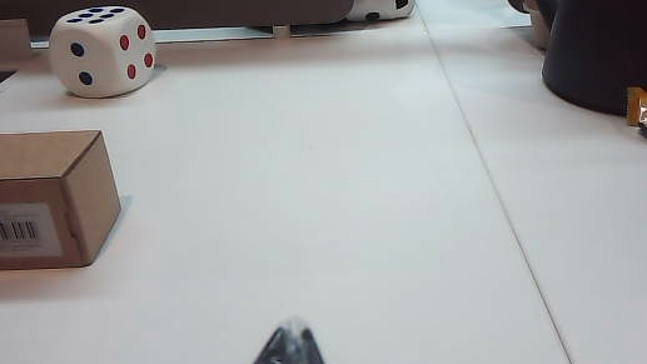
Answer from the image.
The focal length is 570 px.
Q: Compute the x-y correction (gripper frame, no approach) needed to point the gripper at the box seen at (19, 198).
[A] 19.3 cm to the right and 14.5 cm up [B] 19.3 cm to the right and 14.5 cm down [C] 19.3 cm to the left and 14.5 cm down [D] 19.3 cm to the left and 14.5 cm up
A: C
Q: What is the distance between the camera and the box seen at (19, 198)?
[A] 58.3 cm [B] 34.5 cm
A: B
